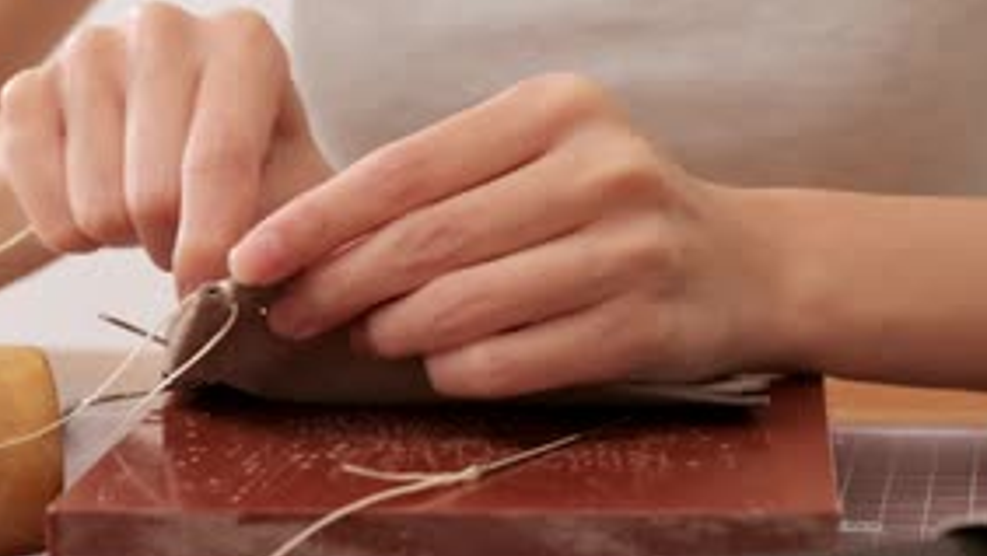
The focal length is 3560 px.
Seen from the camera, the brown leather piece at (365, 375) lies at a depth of one thousand sixty-one millimetres.
